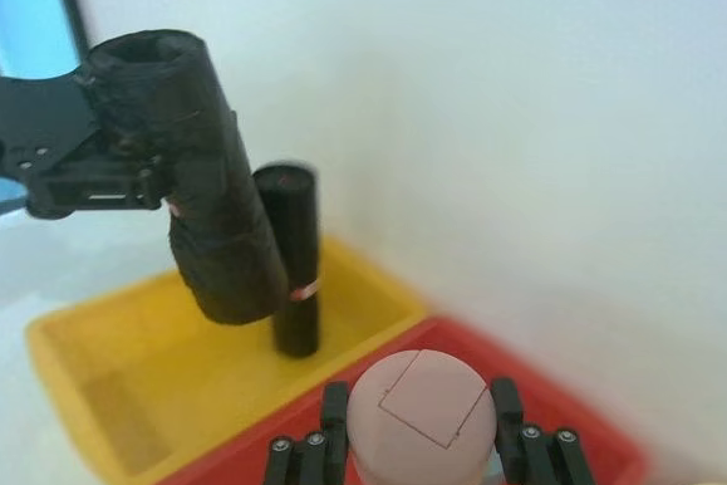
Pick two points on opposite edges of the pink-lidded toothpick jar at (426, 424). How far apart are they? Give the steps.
Actual size ~ 4.5 cm
Edge pixels: (347, 427), (495, 422)
Size in pixels = sqrt((495 - 347)**2 + (427 - 422)**2) = 148 px
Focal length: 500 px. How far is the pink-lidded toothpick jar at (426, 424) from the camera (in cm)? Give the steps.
Distance = focal length * actual size / size in pixels = 500 * 4.5 / 148 = 15.2 cm
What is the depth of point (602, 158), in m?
0.265
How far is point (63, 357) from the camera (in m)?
0.351
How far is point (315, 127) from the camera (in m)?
0.423
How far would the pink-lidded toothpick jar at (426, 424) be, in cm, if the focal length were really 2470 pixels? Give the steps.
Distance = focal length * actual size / size in pixels = 2470 * 4.5 / 148 = 75.1 cm
